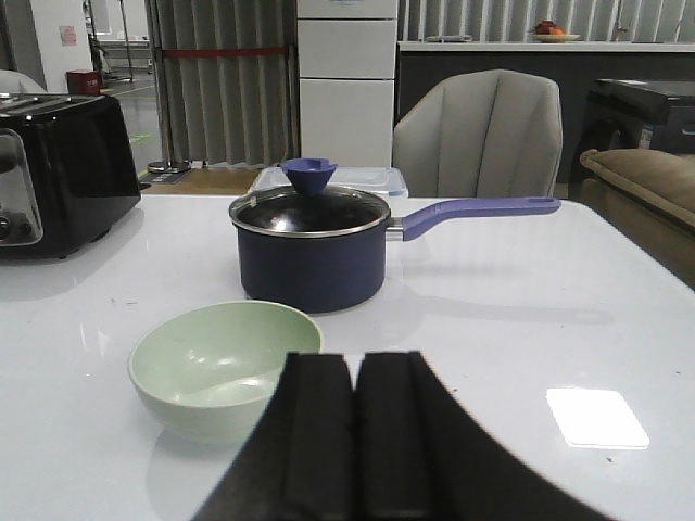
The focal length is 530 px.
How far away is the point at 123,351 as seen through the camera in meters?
0.480

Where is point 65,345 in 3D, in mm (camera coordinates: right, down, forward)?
(-251, 88, 487)

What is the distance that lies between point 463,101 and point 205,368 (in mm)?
1305

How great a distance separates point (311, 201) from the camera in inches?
22.44

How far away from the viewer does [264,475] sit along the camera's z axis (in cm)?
7.7

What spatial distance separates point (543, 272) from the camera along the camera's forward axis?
2.080ft

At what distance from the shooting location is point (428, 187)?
5.284ft

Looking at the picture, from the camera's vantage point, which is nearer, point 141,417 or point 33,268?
point 141,417

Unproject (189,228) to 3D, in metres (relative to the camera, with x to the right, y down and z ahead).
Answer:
(-0.221, -0.028, 0.768)

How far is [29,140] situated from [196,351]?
1.071 ft

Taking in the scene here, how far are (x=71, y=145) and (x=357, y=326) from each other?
41.2 centimetres

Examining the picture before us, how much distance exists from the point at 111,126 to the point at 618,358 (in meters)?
0.680

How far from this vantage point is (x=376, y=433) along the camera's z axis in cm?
9.0

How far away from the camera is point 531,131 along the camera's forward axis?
56.60 inches

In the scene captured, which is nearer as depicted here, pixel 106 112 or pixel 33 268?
pixel 33 268

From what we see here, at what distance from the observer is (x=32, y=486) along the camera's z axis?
336mm

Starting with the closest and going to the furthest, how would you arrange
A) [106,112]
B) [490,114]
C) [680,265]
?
[106,112], [680,265], [490,114]

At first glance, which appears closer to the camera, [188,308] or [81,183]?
[188,308]

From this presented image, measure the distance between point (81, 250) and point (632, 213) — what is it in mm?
1328

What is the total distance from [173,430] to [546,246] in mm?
536

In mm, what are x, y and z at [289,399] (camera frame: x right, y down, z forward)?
(-10, 27, 96)

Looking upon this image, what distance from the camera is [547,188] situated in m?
1.389

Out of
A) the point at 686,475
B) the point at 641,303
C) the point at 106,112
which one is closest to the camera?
the point at 686,475
